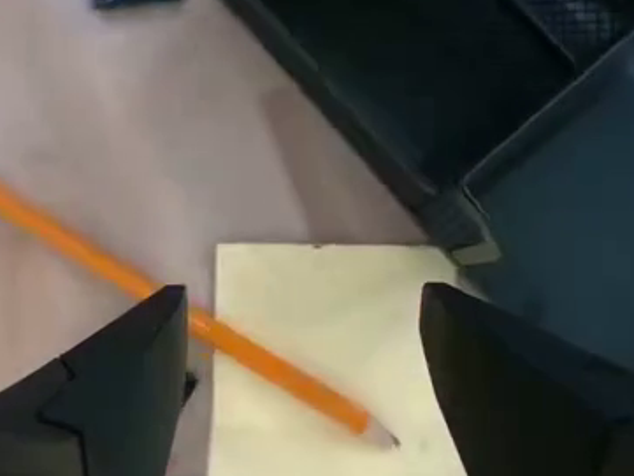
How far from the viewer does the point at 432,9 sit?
0.20 meters

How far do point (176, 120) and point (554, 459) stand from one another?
15.6 centimetres

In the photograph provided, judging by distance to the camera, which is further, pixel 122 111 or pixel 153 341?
pixel 122 111

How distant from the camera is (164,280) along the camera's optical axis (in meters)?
0.18

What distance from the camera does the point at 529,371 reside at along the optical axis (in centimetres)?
7.5

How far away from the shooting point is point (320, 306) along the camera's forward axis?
0.18 metres

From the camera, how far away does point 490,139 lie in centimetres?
19.2

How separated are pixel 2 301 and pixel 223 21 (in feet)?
0.40

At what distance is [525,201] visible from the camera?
0.19 m

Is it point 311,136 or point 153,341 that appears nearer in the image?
point 153,341

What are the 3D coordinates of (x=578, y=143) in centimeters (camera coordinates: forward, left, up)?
(19.3, -8.4, 3.1)

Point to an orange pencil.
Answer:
(143, 283)

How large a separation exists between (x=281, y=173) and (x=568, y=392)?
13.3 cm

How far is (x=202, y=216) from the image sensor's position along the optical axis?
0.19 metres

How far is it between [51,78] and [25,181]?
0.04 m

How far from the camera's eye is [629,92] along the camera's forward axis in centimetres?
19.6

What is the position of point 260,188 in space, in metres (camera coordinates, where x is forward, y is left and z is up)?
(0.189, 0.019, 0.016)
